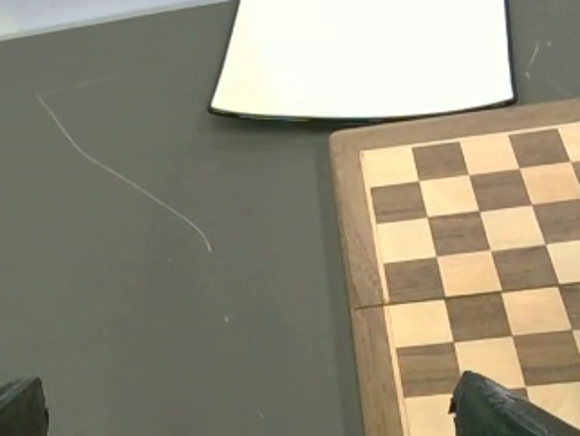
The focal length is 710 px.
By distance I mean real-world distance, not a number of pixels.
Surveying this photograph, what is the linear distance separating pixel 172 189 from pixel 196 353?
13.8cm

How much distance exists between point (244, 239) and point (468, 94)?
0.184 meters

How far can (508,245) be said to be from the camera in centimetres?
41.5

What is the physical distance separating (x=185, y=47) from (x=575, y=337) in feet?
1.295

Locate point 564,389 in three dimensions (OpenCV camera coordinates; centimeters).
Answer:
(13.8, 8.6, 35.5)

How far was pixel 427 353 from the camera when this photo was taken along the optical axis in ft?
1.234

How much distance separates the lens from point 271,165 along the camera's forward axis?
1.677 ft

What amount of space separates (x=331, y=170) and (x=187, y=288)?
13.1 cm

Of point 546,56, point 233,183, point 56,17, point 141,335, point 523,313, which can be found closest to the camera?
point 523,313

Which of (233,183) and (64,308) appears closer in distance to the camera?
(64,308)

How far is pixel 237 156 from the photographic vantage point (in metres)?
0.522

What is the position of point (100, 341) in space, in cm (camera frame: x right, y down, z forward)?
(-12.0, 7.8, 43.5)

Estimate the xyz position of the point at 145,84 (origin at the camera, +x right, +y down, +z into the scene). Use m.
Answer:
(-0.119, -0.108, 0.589)

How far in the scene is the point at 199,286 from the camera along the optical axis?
17.81 inches

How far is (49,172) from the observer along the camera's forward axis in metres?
0.538

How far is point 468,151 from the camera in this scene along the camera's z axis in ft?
1.526

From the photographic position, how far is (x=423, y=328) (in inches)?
15.21

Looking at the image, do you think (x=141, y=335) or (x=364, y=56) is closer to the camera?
(x=141, y=335)

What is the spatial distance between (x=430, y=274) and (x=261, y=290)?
0.348 feet

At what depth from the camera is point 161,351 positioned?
0.425 m

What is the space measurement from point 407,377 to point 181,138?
267 millimetres

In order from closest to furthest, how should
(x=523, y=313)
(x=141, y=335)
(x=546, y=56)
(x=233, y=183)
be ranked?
(x=523, y=313), (x=141, y=335), (x=233, y=183), (x=546, y=56)

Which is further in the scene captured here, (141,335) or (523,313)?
(141,335)
